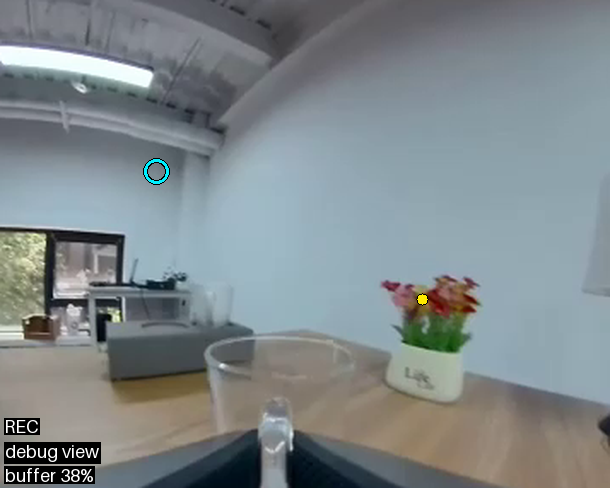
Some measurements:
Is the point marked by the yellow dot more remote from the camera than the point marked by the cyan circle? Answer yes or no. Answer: no
